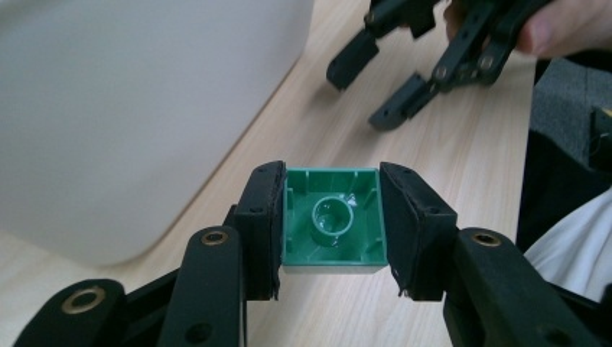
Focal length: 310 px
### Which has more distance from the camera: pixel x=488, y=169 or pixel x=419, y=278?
pixel x=488, y=169

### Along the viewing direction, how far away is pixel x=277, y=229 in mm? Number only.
83

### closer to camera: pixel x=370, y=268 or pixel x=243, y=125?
pixel x=370, y=268

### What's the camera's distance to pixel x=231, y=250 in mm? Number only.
66

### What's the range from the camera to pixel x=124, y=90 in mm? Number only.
100

